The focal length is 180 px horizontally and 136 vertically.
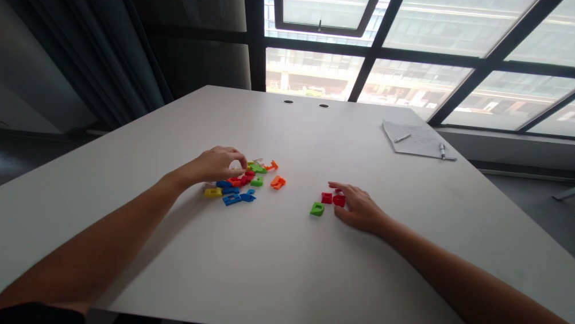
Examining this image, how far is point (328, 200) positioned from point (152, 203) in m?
0.340

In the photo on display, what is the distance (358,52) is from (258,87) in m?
0.795

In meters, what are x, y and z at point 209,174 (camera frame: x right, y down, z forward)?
(-0.145, 0.032, 0.335)

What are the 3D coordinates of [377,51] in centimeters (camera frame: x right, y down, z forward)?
(61.7, -99.3, 129.5)

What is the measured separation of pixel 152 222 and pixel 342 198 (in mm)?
382

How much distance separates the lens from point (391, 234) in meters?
0.310

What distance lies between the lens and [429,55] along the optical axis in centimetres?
129.9

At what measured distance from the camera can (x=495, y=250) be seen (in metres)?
0.360

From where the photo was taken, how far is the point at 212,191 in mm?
409

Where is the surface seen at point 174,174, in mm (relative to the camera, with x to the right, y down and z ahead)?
(-193, 30, 307)

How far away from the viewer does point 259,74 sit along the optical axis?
5.003 ft

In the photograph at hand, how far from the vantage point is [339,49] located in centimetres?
125.2

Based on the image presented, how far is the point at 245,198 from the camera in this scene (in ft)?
1.321

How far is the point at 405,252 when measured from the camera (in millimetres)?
298

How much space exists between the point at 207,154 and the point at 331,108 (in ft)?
2.884

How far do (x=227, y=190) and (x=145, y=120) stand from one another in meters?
0.555

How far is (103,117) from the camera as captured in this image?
68.57 inches
